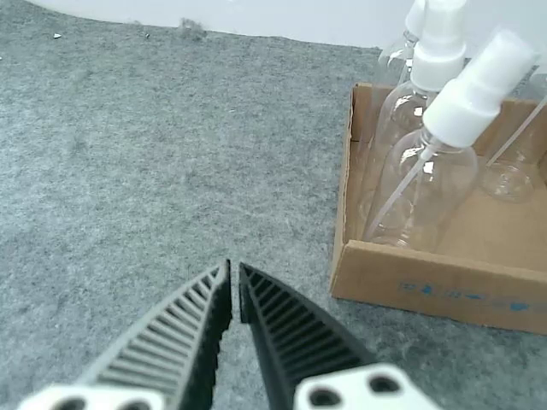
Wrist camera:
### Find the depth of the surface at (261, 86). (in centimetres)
About 42.4 centimetres.

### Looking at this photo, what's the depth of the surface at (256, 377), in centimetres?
About 21.8 centimetres.

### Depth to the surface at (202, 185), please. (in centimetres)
About 32.0 centimetres.

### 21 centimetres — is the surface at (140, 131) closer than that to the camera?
Nope.

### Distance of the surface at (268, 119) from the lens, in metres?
About 0.384 metres.

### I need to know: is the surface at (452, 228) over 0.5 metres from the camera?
Nope.

